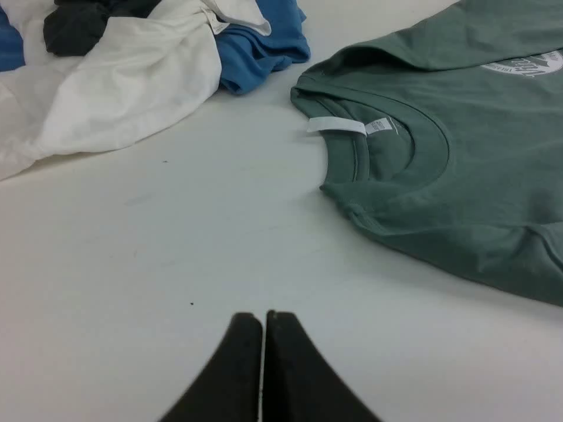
### Which is closer to the camera if you compare the spot at 395,261 and the spot at 51,362?
The spot at 51,362.

### Is the spot at 553,177 out past 600 mm from the camera? Yes or no?
No.

### Say the depth of the spot at 477,53.
471 mm.

